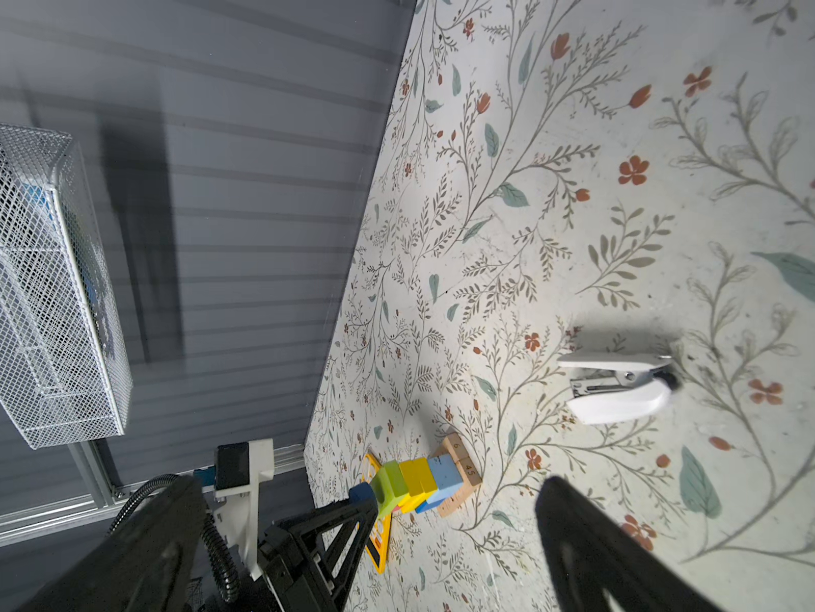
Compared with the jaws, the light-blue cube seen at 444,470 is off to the right.
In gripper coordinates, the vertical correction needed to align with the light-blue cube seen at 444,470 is 20.7 cm down.
